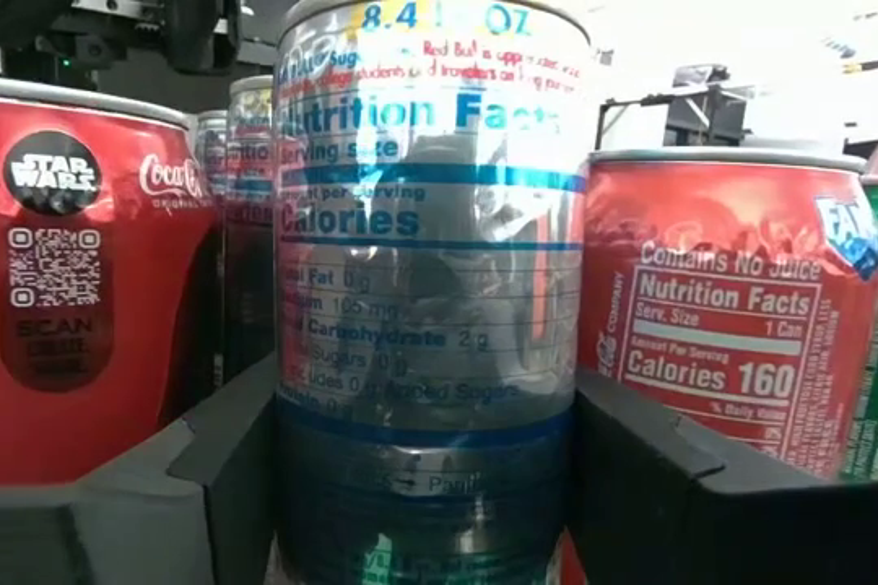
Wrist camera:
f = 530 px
[request] In a mirrored copy of this image, which would be further right, the red can at (729, 309) or the Coca-Cola can at (28, 278)?
[reply] the Coca-Cola can
[request] Tap the Coca-Cola can at (28, 278) on its left side, camera view. Does the Coca-Cola can at (28, 278) end up closer or farther, relative to the red can at (729, 309)?
[reply] closer
